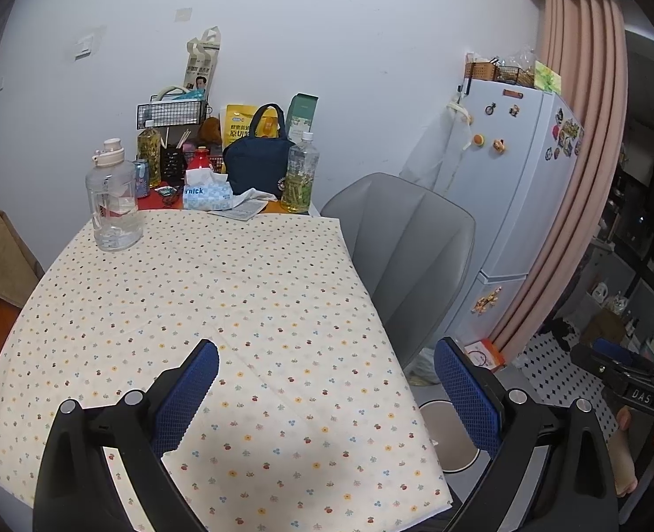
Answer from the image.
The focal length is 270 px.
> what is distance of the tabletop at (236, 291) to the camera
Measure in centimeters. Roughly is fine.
44 cm
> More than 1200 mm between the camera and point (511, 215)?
no
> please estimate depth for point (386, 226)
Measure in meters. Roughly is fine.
0.79 m
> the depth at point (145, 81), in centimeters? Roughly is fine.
70 cm
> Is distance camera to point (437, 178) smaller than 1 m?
no
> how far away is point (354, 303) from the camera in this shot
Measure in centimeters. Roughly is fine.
49 cm
